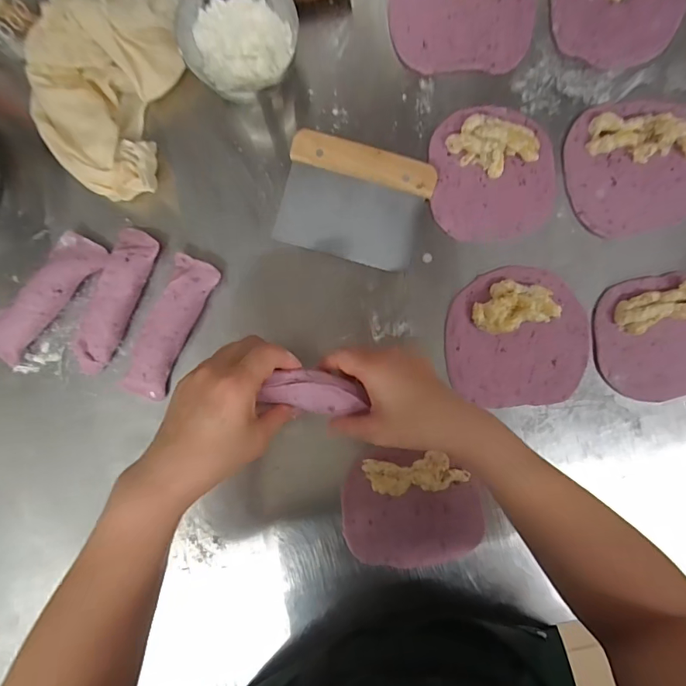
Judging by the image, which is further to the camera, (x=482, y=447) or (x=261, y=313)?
(x=261, y=313)

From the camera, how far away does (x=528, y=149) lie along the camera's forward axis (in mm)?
461

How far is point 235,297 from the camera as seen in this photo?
0.512 meters

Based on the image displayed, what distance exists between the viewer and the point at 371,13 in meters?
0.479

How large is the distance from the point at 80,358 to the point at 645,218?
1.993ft

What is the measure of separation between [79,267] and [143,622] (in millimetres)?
350

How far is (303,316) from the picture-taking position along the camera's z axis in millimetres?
512

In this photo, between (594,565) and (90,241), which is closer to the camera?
(594,565)

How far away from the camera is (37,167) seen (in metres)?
0.538

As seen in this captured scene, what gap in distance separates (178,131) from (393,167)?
0.246 metres

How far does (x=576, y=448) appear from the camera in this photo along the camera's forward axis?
46.3 cm

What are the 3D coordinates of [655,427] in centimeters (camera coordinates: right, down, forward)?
(33.6, 9.2, 45.8)

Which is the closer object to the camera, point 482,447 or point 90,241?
point 482,447

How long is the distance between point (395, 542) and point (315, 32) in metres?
0.536

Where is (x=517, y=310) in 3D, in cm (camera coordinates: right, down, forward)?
(17.9, -3.1, 45.2)

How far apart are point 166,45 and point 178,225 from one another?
16.0cm

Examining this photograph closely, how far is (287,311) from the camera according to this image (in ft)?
1.683

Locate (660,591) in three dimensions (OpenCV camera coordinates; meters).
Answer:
(0.216, 0.169, 0.277)

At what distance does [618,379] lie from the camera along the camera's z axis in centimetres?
45.8

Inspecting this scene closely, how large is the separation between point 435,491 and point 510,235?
27.9cm

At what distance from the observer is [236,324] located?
519mm
